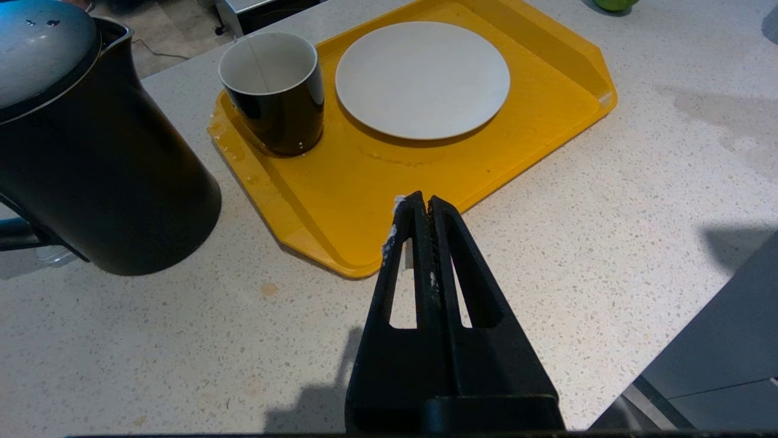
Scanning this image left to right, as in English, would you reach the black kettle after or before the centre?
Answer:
before
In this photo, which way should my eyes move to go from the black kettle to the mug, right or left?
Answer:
right
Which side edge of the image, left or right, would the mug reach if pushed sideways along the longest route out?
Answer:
right
